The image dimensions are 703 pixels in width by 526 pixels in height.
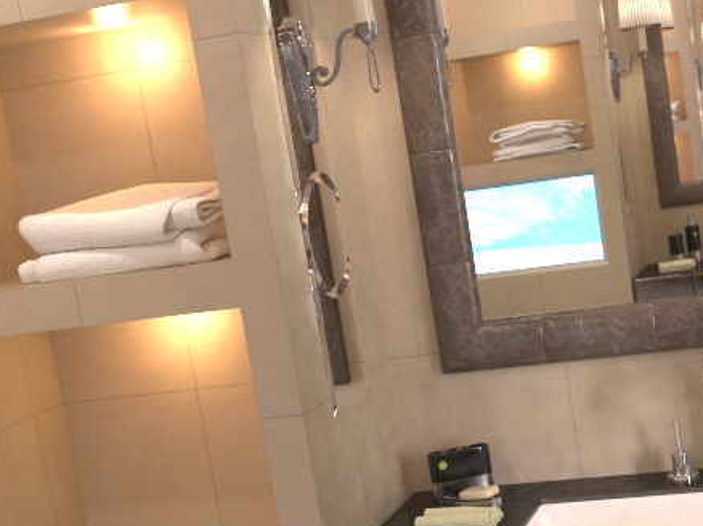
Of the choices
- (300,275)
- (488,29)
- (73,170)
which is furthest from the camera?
(73,170)

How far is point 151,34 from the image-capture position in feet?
9.31

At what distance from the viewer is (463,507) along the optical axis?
2.59 meters

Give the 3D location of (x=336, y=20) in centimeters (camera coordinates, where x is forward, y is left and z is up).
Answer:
(283, 3, 47)

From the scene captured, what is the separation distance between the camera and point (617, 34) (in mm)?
2642

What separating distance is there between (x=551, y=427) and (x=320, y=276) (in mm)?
590

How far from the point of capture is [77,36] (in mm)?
2867

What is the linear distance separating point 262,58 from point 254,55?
32 mm

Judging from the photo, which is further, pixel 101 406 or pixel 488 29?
pixel 101 406

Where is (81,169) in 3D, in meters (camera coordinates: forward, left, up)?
(2.93, 0.53, 0.18)

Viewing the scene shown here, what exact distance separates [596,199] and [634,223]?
9 centimetres

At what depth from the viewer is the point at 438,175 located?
9.08ft

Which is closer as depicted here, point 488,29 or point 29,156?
point 488,29

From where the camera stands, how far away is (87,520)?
3.03m

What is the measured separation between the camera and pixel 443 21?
2.75 meters

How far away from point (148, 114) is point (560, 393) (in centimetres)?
97

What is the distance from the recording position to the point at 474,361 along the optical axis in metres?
2.80

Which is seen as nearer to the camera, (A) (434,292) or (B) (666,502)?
(B) (666,502)

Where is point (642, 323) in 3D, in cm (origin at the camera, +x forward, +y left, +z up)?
(267, -55, -11)

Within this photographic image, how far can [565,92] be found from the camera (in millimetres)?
2687

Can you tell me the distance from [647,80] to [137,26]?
0.98 metres

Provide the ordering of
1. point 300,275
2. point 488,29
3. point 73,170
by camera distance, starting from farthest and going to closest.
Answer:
point 73,170, point 488,29, point 300,275

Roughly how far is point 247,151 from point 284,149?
12 centimetres
